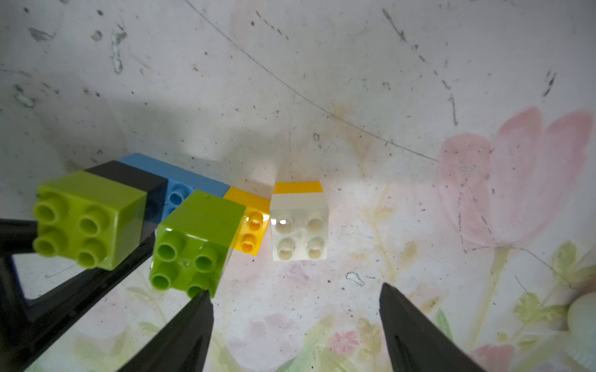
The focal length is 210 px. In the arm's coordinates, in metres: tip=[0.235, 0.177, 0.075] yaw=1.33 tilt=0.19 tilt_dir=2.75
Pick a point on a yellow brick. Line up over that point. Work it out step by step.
Yellow brick: at (284, 188)
Spot straight below the gripper: (295, 265)
Offset right in the picture ~ -0.006 m
Offset up in the picture ~ 0.034 m
Picture right, in the arm's axes = (cos(yaw), sin(yaw)) = (cos(1.33), sin(1.33)) = (0.238, 0.971)
Picture up, in the arm's axes = (-sin(yaw), cos(yaw)) = (-0.971, 0.238)
Move = offset right * picture right + offset up * picture up = -0.006 * (0.238, 0.971) + 0.034 * (-0.971, 0.238) = (-0.034, 0.002) m
Target = tip + move = (0.235, 0.177) + (-0.034, 0.002) = (0.201, 0.179) m
Distance to move = sqrt((-0.034)**2 + 0.002**2) = 0.034 m
Lined up before moving (within 0.02 m)? 0.034 >= 0.02, so no
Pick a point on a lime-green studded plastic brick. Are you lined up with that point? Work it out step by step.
Lime-green studded plastic brick: at (197, 233)
Spot straight below the gripper: (295, 265)
Offset right in the picture ~ -0.044 m
Offset up in the picture ~ 0.029 m
Picture right, in the arm's axes = (cos(yaw), sin(yaw)) = (cos(1.33), sin(1.33)) = (0.238, 0.971)
Picture up, in the arm's axes = (-sin(yaw), cos(yaw)) = (-0.971, 0.238)
Move = offset right * picture right + offset up * picture up = -0.044 * (0.238, 0.971) + 0.029 * (-0.971, 0.238) = (-0.039, -0.036) m
Target = tip + move = (0.235, 0.177) + (-0.039, -0.036) = (0.196, 0.141) m
Distance to move = sqrt((-0.039)**2 + (-0.036)**2) = 0.053 m
Lined up (within 0.02 m)? 0.053 >= 0.02, so no
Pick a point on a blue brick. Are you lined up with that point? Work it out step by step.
Blue brick: at (185, 181)
Spot straight below the gripper: (295, 265)
Offset right in the picture ~ -0.066 m
Offset up in the picture ~ 0.042 m
Picture right, in the arm's axes = (cos(yaw), sin(yaw)) = (cos(1.33), sin(1.33)) = (0.238, 0.971)
Picture up, in the arm's axes = (-sin(yaw), cos(yaw)) = (-0.971, 0.238)
Move = offset right * picture right + offset up * picture up = -0.066 * (0.238, 0.971) + 0.042 * (-0.971, 0.238) = (-0.056, -0.054) m
Target = tip + move = (0.235, 0.177) + (-0.056, -0.054) = (0.179, 0.123) m
Distance to move = sqrt((-0.056)**2 + (-0.054)**2) = 0.078 m
Lined up (within 0.02 m)? 0.078 >= 0.02, so no
